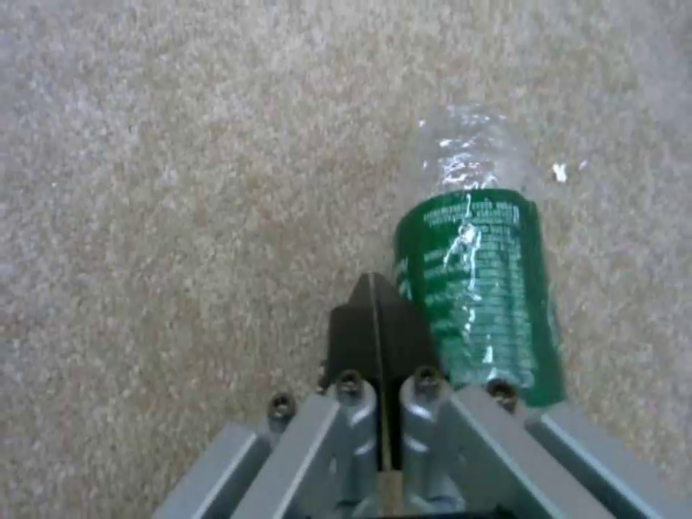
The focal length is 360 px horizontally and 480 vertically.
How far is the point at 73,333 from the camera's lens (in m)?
0.134

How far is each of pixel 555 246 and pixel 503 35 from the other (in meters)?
0.109

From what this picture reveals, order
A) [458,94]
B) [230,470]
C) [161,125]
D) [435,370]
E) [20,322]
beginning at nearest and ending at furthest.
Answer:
1. [230,470]
2. [435,370]
3. [20,322]
4. [161,125]
5. [458,94]

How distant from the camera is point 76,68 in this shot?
6.41 inches

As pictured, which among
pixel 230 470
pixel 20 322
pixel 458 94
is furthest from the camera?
pixel 458 94

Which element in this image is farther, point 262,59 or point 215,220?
point 262,59

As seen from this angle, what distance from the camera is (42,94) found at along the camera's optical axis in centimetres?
15.7

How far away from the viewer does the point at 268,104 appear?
0.586ft

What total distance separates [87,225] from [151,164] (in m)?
0.032

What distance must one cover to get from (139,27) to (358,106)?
11.4 centimetres

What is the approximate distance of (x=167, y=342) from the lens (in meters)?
0.140

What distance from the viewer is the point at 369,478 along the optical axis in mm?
88

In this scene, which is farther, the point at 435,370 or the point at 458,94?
the point at 458,94

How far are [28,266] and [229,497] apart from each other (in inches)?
5.10

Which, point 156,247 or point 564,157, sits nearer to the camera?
point 156,247

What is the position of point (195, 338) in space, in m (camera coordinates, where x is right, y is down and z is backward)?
(-0.061, 0.025, -0.143)

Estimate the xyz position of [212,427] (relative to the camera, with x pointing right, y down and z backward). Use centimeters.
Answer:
(-5.2, 4.9, -13.6)

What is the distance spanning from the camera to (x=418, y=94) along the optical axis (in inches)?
7.87

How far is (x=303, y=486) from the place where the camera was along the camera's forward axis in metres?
0.064

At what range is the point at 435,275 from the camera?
13.2cm

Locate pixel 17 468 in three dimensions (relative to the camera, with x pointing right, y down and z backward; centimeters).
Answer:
(-11.2, 5.4, -12.0)

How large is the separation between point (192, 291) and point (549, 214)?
0.186 m
